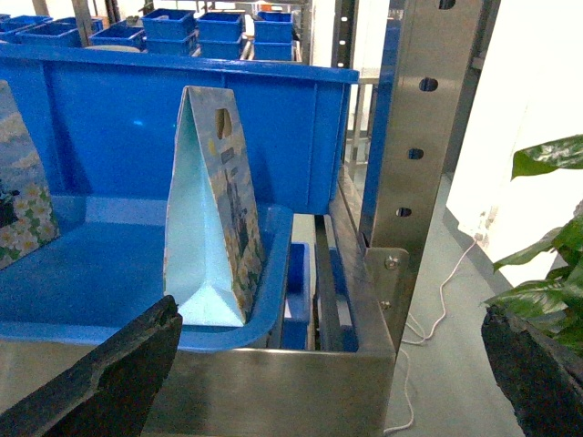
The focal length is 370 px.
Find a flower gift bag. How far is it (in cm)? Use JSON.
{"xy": [214, 208], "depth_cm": 25.8}
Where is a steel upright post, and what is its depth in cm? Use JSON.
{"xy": [409, 147], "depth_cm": 29.3}
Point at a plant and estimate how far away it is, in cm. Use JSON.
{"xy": [567, 244], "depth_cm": 97.0}
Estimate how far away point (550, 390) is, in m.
0.076
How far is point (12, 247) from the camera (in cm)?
33.7
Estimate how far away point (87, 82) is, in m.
0.409
